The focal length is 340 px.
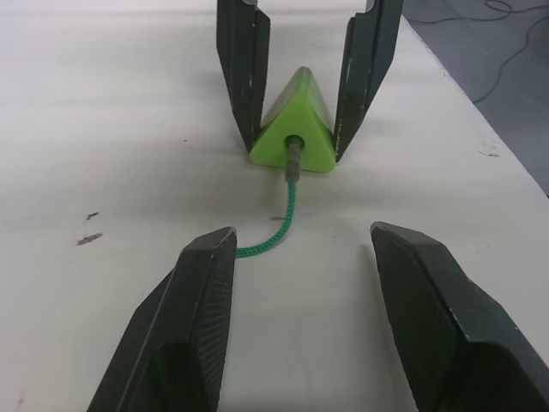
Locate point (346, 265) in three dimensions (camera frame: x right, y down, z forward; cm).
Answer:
(2.2, 1.9, 10.5)

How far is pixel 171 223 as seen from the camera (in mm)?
114

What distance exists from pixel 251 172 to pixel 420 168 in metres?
0.068

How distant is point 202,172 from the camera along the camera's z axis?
13.0 centimetres

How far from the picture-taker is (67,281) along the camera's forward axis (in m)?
0.100

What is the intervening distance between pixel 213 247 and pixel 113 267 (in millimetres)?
47

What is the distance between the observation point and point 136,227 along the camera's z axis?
11.3 centimetres

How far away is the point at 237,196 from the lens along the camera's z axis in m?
0.122

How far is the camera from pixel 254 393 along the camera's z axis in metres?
0.082

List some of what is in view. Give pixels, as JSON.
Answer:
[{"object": "green lace", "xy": [287, 215]}]

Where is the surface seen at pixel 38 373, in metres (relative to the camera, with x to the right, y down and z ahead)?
(-0.060, 0.043, 0.084)

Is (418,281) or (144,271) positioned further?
(144,271)

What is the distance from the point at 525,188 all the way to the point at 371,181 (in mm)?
62

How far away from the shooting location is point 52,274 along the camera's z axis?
0.102 metres

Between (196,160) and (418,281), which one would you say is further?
(196,160)

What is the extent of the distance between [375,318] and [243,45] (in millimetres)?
96

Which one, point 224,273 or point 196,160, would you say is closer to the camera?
point 224,273

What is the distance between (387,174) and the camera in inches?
5.19
